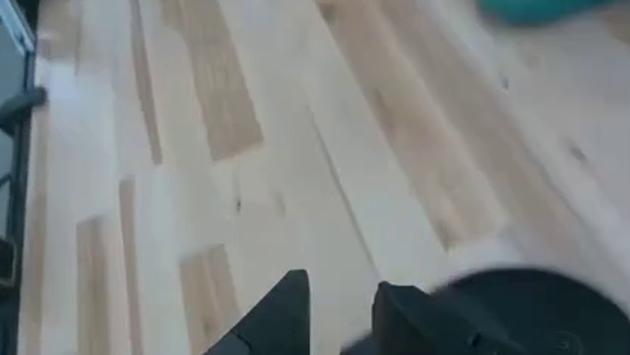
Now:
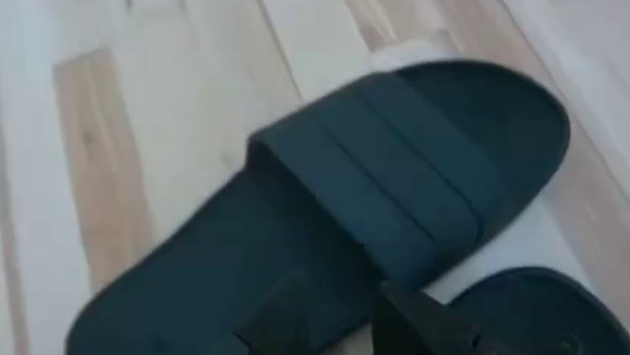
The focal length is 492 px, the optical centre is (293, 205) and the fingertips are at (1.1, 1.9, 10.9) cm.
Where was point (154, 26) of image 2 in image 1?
[259, 225]
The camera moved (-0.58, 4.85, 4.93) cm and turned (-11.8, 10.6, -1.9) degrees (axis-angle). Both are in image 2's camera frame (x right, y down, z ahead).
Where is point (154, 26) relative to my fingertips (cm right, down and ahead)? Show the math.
In image 1: (259, 225)
Lens distortion: small
With the camera's turn undone = (259, 225) rotated by (11.8, -10.6, 1.9) degrees = (165, 119)
Disparity in y = 119 - 26 = 93 px
Pixels from centre = 119 - 205 = -86 px
Depth = (focal length * move down - pixels from centre * move ahead) / disparity = (492 * 4.85 - (-86) * 4.93) / 93 = (2386.2 - (-423.98)) / 93 = 2810.18 / 93 = 30.2 cm
Right of the camera = (x - centre x) * depth / focal length = (154 - 293) * 30.2 / 492 = -8.5 cm
Down from the camera = (y - centre y) * depth / focal length = (26 - 205) * 30.2 / 492 = -11.0 cm
From the fingertips = (right, down, depth) - fingertips = (-8.5, -11.0, 30.2) - (1.1, 1.9, 10.9) = (-9.6, -12.9, 19.3) cm
If I closed now, would that point be between the fingertips? no
